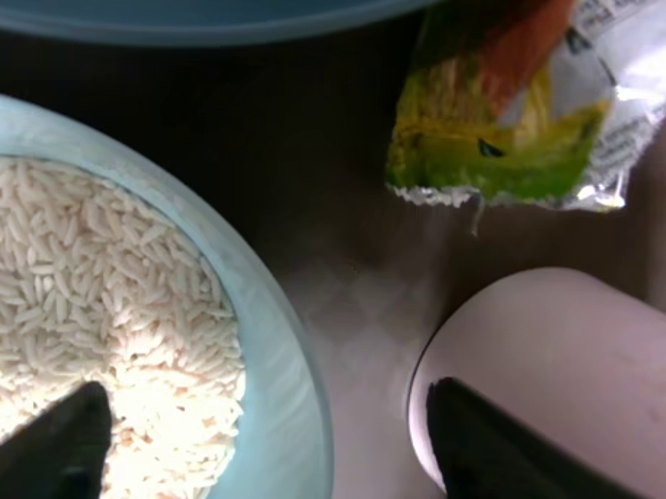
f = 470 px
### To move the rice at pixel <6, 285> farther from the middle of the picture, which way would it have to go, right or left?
left

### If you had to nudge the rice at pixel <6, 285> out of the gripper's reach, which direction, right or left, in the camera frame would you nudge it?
left

